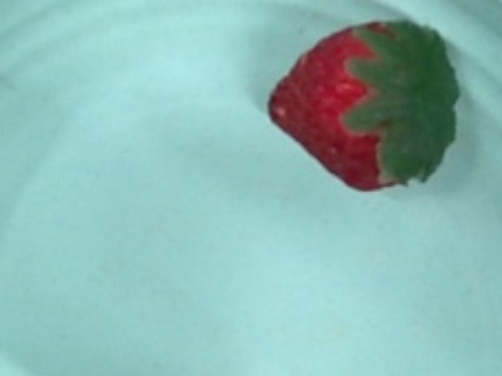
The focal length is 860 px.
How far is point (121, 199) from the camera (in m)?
0.184
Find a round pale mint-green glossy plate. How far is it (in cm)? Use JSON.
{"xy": [56, 276], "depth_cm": 19.1}
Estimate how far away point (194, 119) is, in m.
0.176
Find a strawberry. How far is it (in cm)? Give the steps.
Pixel: (367, 99)
Edge pixels: (324, 162), (436, 34)
Size in the image = sqrt((436 - 324)^2 + (162 - 34)^2) = 170 px
True size ≈ 3.1 cm
Depth = focal length * true size / size in the image = 860 * 3.1 / 170 = 15.7 cm
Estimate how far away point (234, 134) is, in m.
0.176
